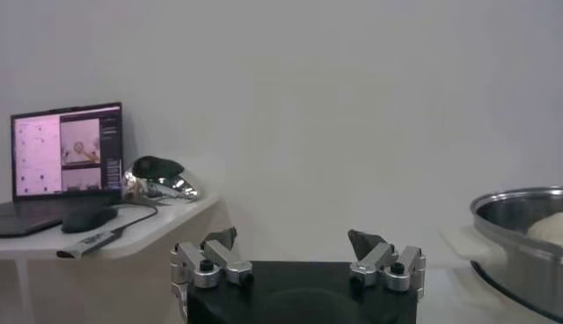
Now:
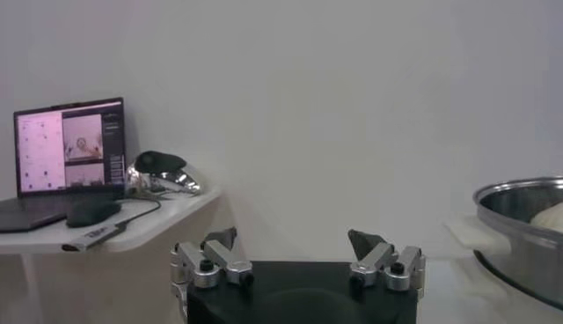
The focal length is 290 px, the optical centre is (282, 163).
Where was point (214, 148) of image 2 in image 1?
[212, 153]
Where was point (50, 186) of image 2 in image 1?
[46, 190]
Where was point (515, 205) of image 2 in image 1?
[511, 216]
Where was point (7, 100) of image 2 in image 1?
[5, 104]
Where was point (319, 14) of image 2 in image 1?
[318, 22]
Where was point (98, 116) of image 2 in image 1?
[97, 120]
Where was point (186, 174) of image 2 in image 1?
[183, 180]
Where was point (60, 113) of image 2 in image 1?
[58, 116]
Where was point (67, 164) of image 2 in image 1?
[64, 168]
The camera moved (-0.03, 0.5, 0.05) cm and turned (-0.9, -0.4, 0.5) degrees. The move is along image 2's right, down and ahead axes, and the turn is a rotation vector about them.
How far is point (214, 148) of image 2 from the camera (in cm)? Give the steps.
Same point in image 1: (212, 153)
Lens distortion: small
Corrected for the turn = (212, 153) rotated by (0.9, 0.4, -0.5) degrees = (214, 149)
Parallax in y = 149 - 148 = 1 px, too small to triangulate
Estimated depth ≈ 75.2 cm
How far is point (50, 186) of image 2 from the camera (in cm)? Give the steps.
Same point in image 1: (46, 190)
Lens distortion: small
Corrected for the turn = (46, 190) rotated by (0.9, 0.4, -0.5) degrees = (50, 187)
Parallax in y = 187 - 186 = 1 px, too small to triangulate
Estimated depth ≈ 80.5 cm
